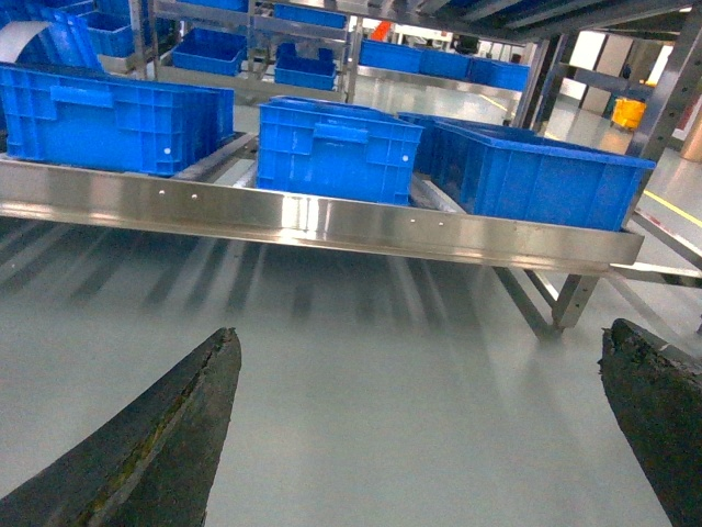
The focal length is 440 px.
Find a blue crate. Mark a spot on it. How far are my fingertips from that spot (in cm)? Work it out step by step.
Where the fingertips would meet: pixel (398, 371), depth ≈ 10.1 cm
Blue crate: pixel (534, 178), depth ≈ 87.1 cm
Forward = object depth − fingertip depth = 87.1 − 10.1 = 77.0 cm
Right of the fingertips ≈ 34.0 cm
Down from the fingertips ≈ -20.8 cm
Distance = √(forward² + right² + down²) = √(77.0² + 34.0² + (-20.8)²) = 86.7 cm
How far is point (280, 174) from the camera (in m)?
0.878
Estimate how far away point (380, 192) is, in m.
0.919
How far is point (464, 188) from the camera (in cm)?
99.1
